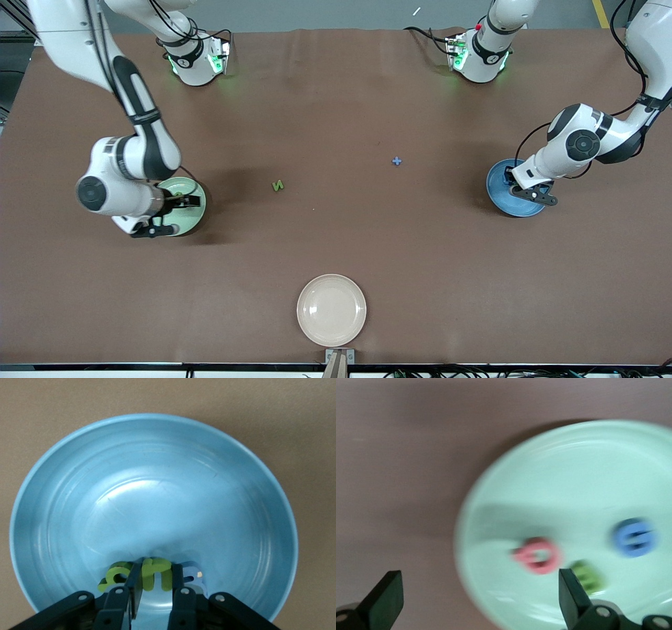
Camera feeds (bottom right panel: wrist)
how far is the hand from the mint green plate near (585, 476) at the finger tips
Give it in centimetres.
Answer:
Approximately 10.1 centimetres
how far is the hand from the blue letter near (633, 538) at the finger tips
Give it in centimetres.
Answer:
Approximately 12.3 centimetres
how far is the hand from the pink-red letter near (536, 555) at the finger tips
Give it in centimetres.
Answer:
Approximately 7.0 centimetres
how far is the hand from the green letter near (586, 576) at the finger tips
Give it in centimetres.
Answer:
Approximately 10.3 centimetres
